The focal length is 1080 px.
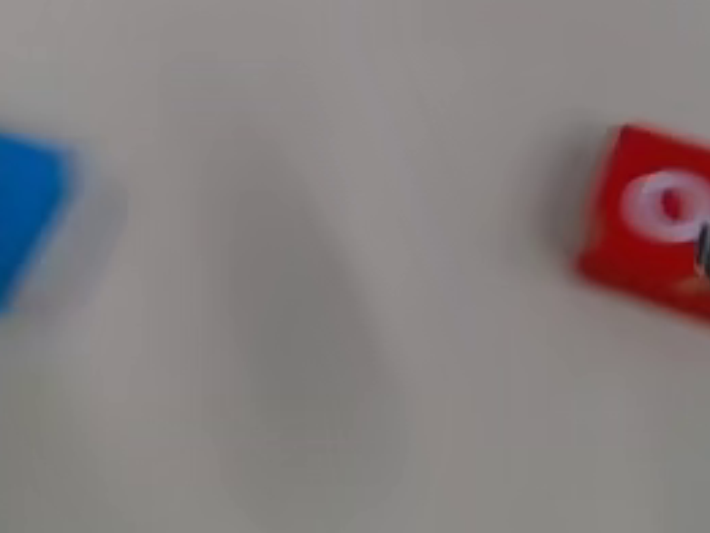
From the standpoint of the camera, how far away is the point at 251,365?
0.180m

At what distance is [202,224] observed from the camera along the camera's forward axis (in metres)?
0.195

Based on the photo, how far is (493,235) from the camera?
0.195 m

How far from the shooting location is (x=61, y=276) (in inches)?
7.44

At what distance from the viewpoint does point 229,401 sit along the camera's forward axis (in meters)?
0.176

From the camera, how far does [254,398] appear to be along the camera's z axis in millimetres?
177

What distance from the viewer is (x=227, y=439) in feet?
0.564

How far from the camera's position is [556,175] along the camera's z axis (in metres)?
0.202
